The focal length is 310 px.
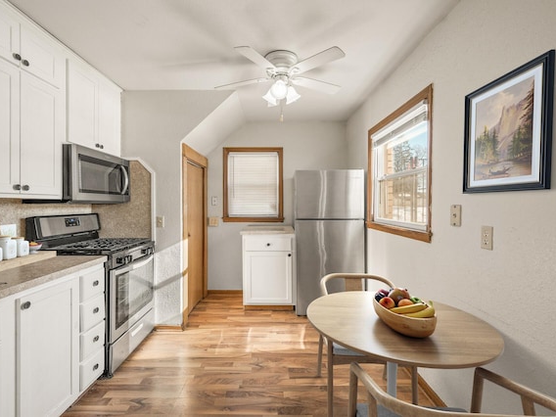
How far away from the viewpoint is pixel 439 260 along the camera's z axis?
198 centimetres

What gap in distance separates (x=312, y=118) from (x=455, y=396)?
3.35m

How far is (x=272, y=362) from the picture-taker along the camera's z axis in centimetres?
250

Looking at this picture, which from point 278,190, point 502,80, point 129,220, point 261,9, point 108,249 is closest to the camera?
point 502,80

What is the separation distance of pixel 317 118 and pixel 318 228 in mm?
1579

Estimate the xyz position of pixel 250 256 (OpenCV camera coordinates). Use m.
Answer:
(-0.33, 0.57, 3.61)

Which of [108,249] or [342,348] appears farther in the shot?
[108,249]

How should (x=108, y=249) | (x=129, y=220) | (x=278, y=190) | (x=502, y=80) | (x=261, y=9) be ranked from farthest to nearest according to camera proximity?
(x=278, y=190) → (x=129, y=220) → (x=108, y=249) → (x=261, y=9) → (x=502, y=80)

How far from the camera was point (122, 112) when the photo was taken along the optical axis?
3.08m

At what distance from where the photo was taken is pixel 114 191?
2.79 meters

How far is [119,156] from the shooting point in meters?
3.08

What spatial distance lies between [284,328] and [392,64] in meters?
2.65

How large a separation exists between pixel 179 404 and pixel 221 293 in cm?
231

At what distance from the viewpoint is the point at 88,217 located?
2.92 m

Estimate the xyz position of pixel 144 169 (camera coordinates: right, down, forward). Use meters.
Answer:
(-1.36, -0.39, 3.09)

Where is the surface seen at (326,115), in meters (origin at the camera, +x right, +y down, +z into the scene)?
(0.62, -1.21, 4.00)

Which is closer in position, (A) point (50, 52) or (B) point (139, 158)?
(A) point (50, 52)

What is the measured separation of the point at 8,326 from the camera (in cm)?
140

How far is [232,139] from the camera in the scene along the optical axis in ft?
14.0

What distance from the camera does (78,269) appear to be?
1.90 metres

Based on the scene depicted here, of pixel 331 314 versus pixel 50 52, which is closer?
pixel 331 314

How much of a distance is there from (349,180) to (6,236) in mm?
3041

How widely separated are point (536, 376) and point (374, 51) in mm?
2136
